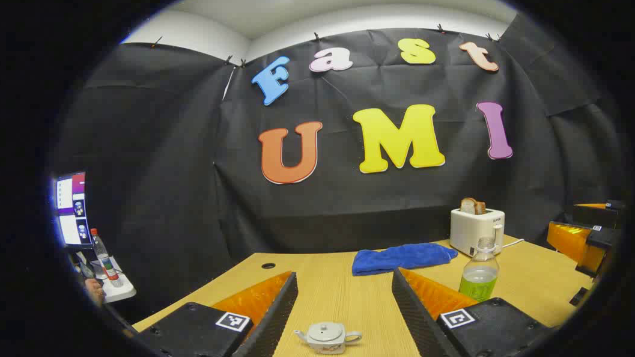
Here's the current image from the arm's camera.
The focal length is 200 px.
the folded blue cloth at (402,258) vs the spot at pixel (388,71), which is further away
spot at pixel (388,71)
Can you tell if the spot at pixel (418,56) is more than 200 centimetres away from the camera? True or false?
False.
Find the distance between the wooden table at (342,299) and the camera. Measure in centimeters. Just the number.
36.3
camera to the spot at pixel (325,144) distance pls
Measure in centimeters. Just the number.
76.9
For this image, determine the depth of the white toaster at (476,229). Measure in centimeters. Just the number.
40.9
What's farther from the viewpoint: the spot at pixel (256,279) or the spot at pixel (341,155)?
spot at pixel (341,155)
Depth of the spot at pixel (494,126) from the viewer? Measure in centimeters. Just the number.
57.0
Give the depth of the spot at pixel (373,200) relative to the camera. Measure in centimeters. Just the number.
67.9
